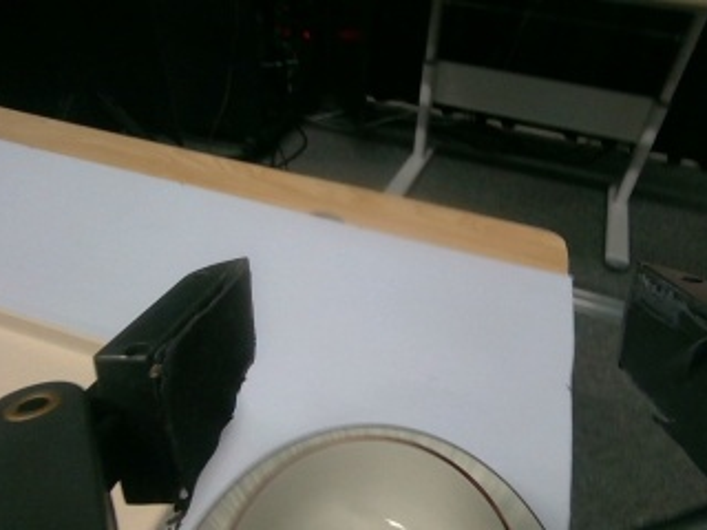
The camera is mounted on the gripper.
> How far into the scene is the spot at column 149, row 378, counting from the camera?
The camera is 6.4 centimetres from the spot at column 149, row 378.
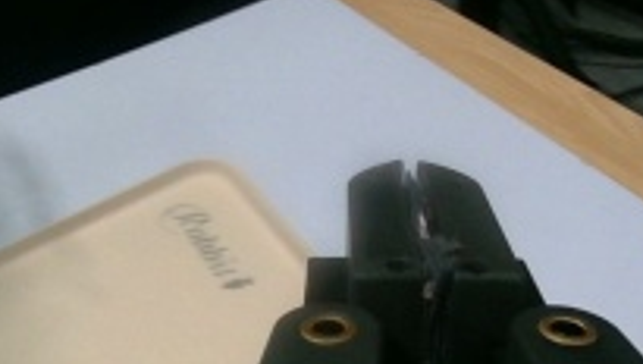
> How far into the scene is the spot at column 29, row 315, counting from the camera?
The camera is 44.8 centimetres from the spot at column 29, row 315.
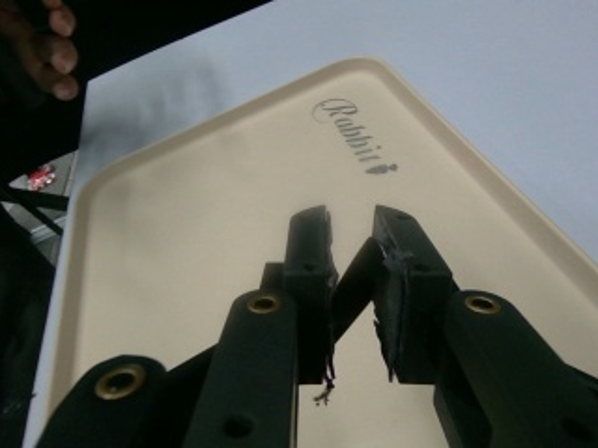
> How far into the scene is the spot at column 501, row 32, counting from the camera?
The camera is 31.5 centimetres from the spot at column 501, row 32.
